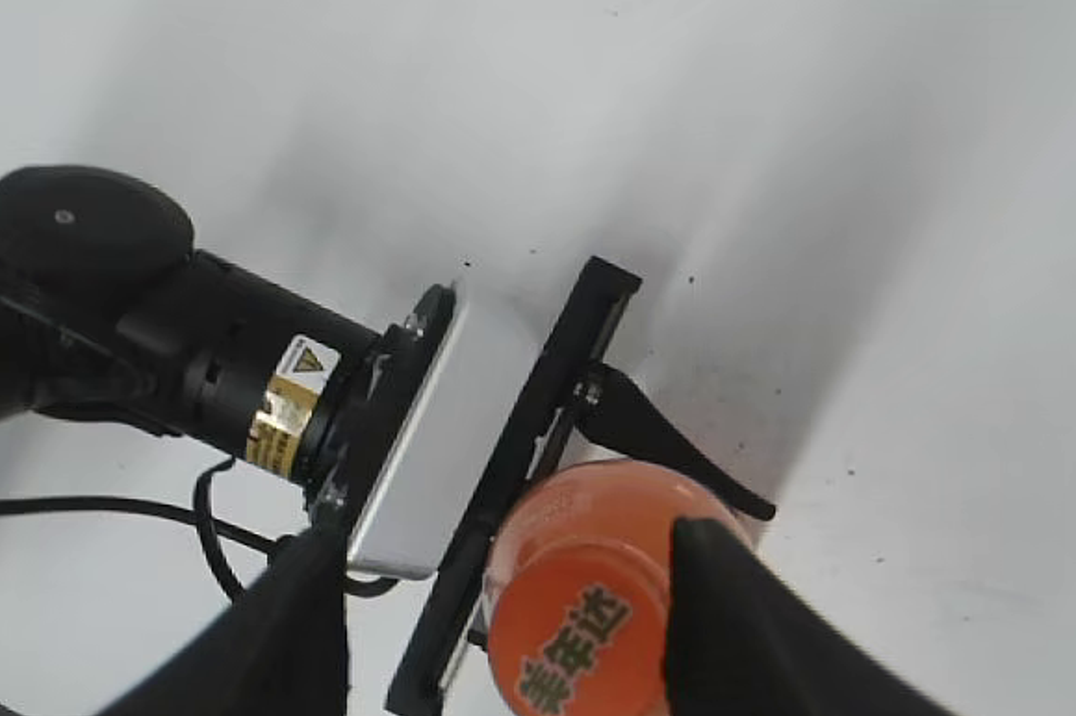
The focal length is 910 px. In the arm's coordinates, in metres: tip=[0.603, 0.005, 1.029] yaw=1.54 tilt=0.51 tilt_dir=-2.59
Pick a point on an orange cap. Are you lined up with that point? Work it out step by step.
Orange cap: at (577, 635)
Going straight down, the gripper lands at: (547, 560)
Error right in the picture ≈ 0.005 m
Error up in the picture ≈ -0.011 m
Picture right, in the arm's axes = (cos(yaw), sin(yaw)) = (cos(1.54), sin(1.54)) = (0.031, 1.000)
Picture up, in the arm's axes = (-sin(yaw), cos(yaw)) = (-1.000, 0.031)
Move = error right × picture right + error up × picture up = 0.005 × (0.031, 1.000) + (-0.011) × (-1.000, 0.031) = (0.011, 0.005) m
Goal = tip + move = (0.603, 0.005) + (0.011, 0.005) = (0.614, 0.010) m
Distance to move = √(0.011² + 0.005²) = 0.012 m
Lined up (within 0.02 m)? 0.012 < 0.02, so yes
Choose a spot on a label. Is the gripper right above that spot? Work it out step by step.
Label: at (305, 368)
Going straight down, the gripper lands at: (547, 560)
Error right in the picture ≈ -0.098 m
Error up in the picture ≈ 0.034 m
Picture right, in the arm's axes = (cos(yaw), sin(yaw)) = (cos(1.54), sin(1.54)) = (0.031, 1.000)
Picture up, in the arm's axes = (-sin(yaw), cos(yaw)) = (-1.000, 0.031)
Move = error right × picture right + error up × picture up = -0.098 × (0.031, 1.000) + 0.034 × (-1.000, 0.031) = (-0.037, -0.097) m
Goal = tip + move = (0.603, 0.005) + (-0.037, -0.097) = (0.566, -0.092) m
Distance to move = √((-0.037)² + (-0.097)²) = 0.104 m
Lined up (within 0.02 m)? 0.104 ≥ 0.02, so no
